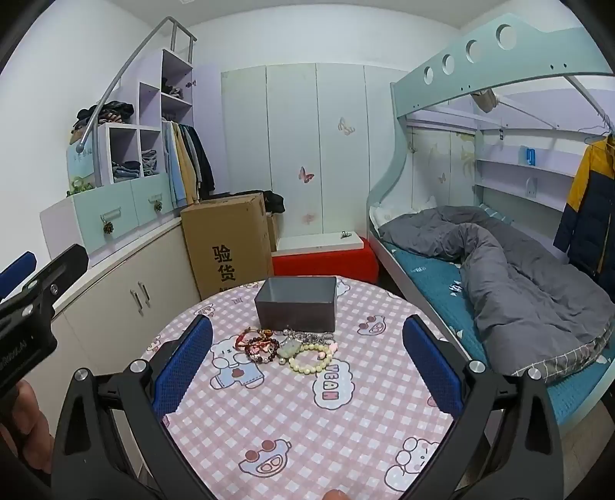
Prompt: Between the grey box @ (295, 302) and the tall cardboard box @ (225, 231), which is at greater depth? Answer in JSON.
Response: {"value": "tall cardboard box"}

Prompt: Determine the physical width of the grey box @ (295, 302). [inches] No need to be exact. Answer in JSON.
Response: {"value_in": 6}

